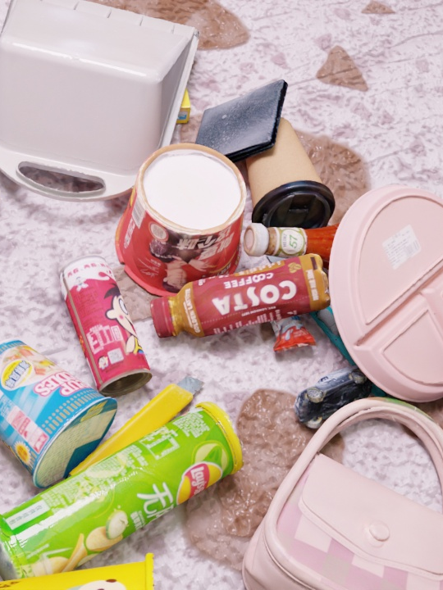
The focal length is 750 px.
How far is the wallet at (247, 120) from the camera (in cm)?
85.0
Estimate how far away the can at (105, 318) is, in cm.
72.7
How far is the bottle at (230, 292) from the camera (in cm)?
75.0
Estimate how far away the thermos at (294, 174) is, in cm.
83.7
